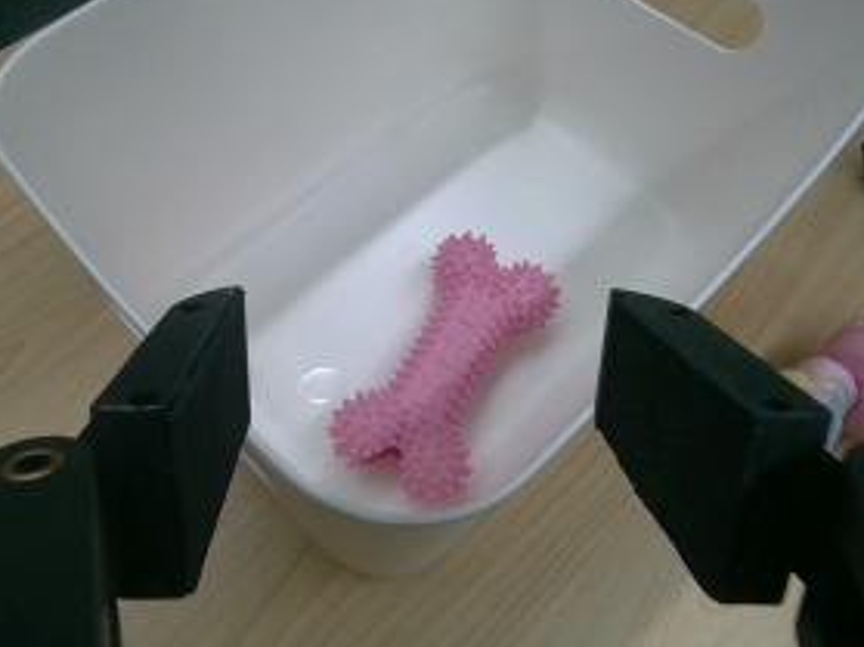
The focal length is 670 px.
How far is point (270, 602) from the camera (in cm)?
25.7
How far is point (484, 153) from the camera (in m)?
0.355
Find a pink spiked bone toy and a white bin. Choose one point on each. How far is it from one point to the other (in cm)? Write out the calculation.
Pink spiked bone toy: at (447, 366), depth ~ 26.5 cm
White bin: at (168, 69), depth ~ 23.4 cm
Offset across the image ~ 14.7 cm
Depth offset = 26.5 - 23.4 = 3.1 cm
Total distance = sqrt(offset across the image**2 + depth offset**2) = sqrt(14.7**2 + 3.1**2) = 15.0 cm
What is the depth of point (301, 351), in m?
0.303
